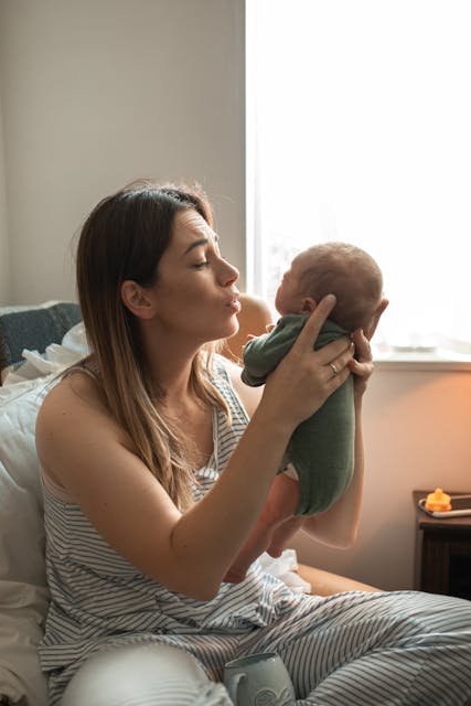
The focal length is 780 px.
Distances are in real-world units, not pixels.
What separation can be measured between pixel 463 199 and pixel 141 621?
1450mm

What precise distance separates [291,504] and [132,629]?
339 mm

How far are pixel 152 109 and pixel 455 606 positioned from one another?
5.29 feet

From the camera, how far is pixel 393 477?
7.50 ft

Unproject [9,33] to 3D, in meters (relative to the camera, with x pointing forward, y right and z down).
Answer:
(2.32, -0.67, -0.95)

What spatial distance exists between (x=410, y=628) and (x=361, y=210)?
1269 mm

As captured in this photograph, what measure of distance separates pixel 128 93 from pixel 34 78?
295 millimetres

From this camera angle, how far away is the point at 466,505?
6.77ft

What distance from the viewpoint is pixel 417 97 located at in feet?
7.06

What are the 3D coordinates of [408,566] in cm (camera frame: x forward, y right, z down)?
(232, 51, 63)

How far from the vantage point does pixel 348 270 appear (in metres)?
1.17

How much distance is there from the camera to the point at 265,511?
1372 mm

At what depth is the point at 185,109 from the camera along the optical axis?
2.26 m

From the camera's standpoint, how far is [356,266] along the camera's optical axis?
1.17 metres

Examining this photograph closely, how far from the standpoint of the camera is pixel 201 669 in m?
1.24

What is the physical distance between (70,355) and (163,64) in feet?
3.06

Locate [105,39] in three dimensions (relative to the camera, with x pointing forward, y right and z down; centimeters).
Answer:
(228, -38, -91)

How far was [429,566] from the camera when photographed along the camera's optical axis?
1.93m
